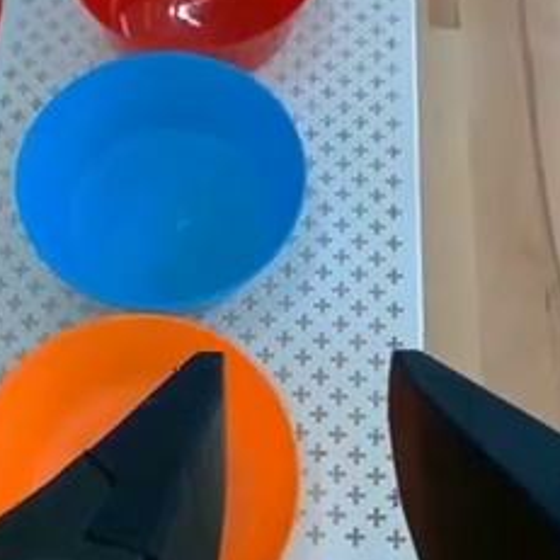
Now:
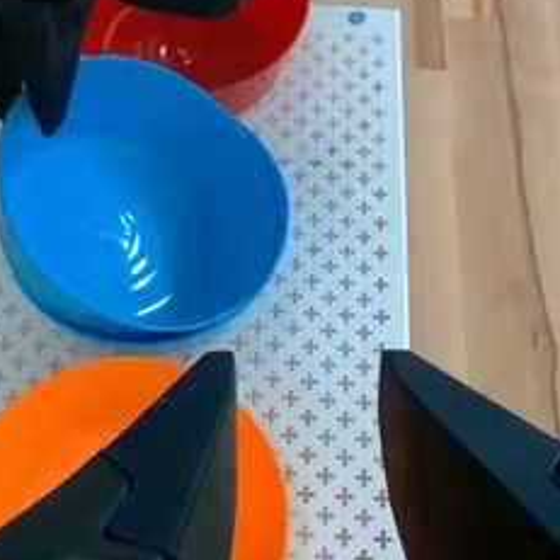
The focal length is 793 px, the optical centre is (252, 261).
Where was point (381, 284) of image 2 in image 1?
[394, 243]
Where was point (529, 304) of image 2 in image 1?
[543, 266]
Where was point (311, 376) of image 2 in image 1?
[323, 336]
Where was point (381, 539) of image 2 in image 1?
[394, 497]
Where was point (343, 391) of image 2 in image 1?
[355, 350]
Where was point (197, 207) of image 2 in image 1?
[208, 165]
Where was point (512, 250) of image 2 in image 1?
[526, 212]
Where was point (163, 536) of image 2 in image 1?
on the gripper
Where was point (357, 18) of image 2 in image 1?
out of view
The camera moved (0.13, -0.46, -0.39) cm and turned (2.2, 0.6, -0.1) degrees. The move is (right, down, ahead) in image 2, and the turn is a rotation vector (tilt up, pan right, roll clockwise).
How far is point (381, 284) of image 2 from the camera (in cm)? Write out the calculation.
Match in image 1: (394, 243)
Lens distortion: small
Corrected for the turn = (394, 243) rotated by (-2.2, -0.6, 0.1) degrees = (385, 274)
Disparity in y = 274 - 284 = -10 px
Pixels from centre = 274 - 261 = 13 px
Depth = (focal length · move down - pixels from centre · move ahead) / disparity = (793 · (-0.46) - 13 · (-0.39)) / (-10) = (-364.78 - (-5.07)) / (-10) = -359.71 / (-10) = 36.0 cm
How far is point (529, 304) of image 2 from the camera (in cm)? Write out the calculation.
Match in image 1: (543, 266)
Lens distortion: small
Corrected for the turn = (543, 266) rotated by (-2.2, -0.6, 0.1) degrees = (534, 297)
Disparity in y = 297 - 304 = -7 px, too small to triangulate
Estimated depth ≈ 50.9 cm
